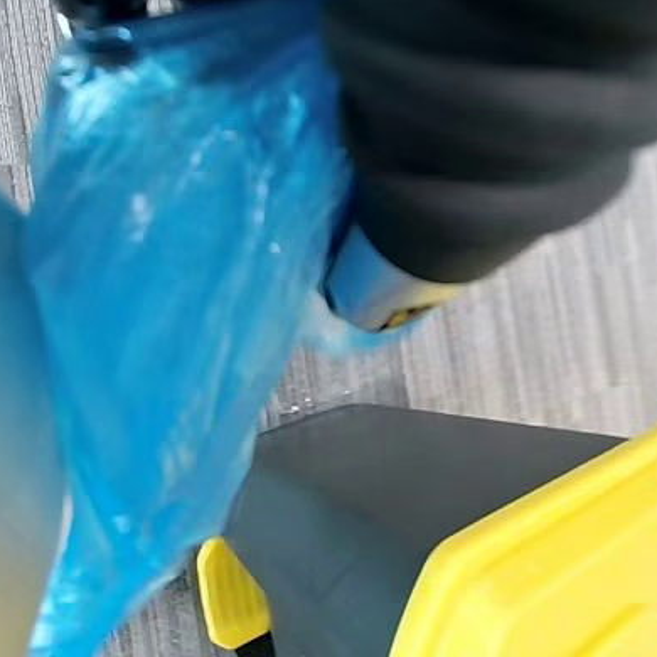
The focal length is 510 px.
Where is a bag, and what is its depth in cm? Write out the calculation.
Position in the image: (165, 352)
Opposite edges: (182, 14), (190, 546)
Size in the image = sqrt((190 - 182)^2 + (546 - 14)^2) = 532 px
Physical size ≈ 9.4 cm
Distance from the camera = focal length * physical size / size in the image = 510 * 9.4 / 532 = 9.0 cm
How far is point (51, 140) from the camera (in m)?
0.090
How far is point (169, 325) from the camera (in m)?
0.085
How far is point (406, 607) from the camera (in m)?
0.239
